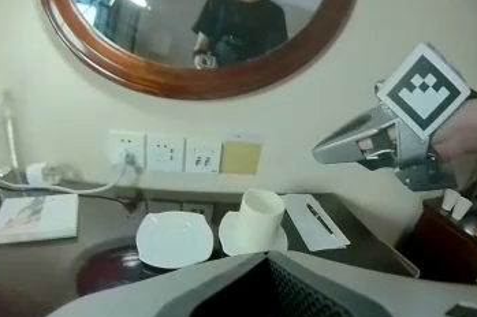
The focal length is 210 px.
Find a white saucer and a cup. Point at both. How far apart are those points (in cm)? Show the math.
White saucer: at (230, 224), depth ≈ 42.9 cm
Cup: at (260, 219), depth ≈ 35.3 cm
Difference across the image ≈ 7.9 cm
Depth difference = 42.9 − 35.3 = 7.6 cm
Total distance = √(difference across the image² + depth difference²) = √(7.9² + 7.6²) = 11.0 cm
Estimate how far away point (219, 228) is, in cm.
41.0
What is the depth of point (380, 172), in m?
0.75
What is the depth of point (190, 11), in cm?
38.5
